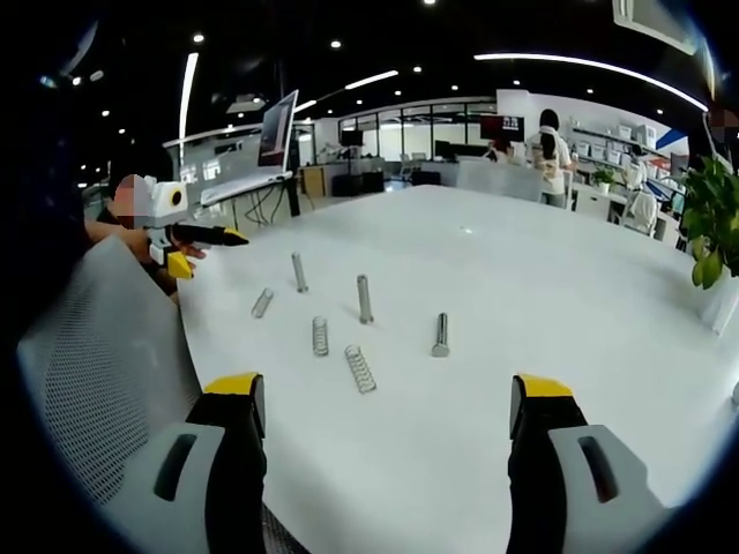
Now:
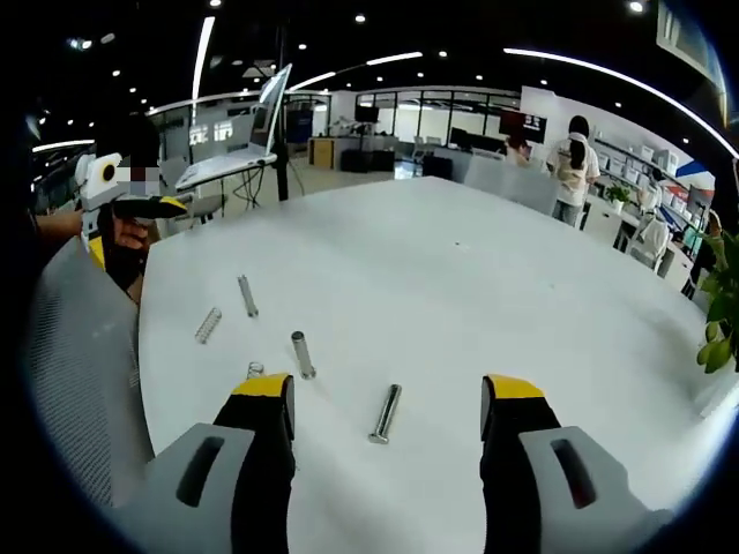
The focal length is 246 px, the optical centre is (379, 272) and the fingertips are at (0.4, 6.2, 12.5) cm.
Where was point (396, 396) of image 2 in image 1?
[445, 320]
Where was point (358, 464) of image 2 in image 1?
[427, 373]
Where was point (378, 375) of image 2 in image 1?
[425, 312]
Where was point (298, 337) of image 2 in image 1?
[361, 280]
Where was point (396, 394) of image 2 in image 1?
[444, 319]
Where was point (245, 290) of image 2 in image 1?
[297, 266]
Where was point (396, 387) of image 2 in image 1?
[443, 315]
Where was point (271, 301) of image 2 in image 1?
[317, 280]
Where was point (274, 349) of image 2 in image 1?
[330, 309]
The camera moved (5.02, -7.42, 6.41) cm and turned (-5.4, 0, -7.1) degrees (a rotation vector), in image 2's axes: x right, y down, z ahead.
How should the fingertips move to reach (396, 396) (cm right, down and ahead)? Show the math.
In image 1: (445, 320)
Lens distortion: too large to triangulate
Depth by eye ≈ 20.1 cm
Right of the camera ≈ 1.5 cm
Down from the camera ≈ 11.2 cm
Offset = (right, down, depth) − fingertips = (1.5, 11.2, 20.1) − (0.4, 6.2, 12.5) = (1.1, 5.0, 7.6) cm
Between the fingers? no
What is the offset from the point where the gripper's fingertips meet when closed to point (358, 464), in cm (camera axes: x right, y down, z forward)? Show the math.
In image 1: (427, 373)
Lens distortion: too large to triangulate
Depth by eye ≈ 15.0 cm
Right of the camera ≈ -1.7 cm
Down from the camera ≈ 15.3 cm
Offset = (right, down, depth) − fingertips = (-1.7, 15.3, 15.0) − (0.4, 6.2, 12.5) = (-2.1, 9.1, 2.5) cm
Between the fingers? no
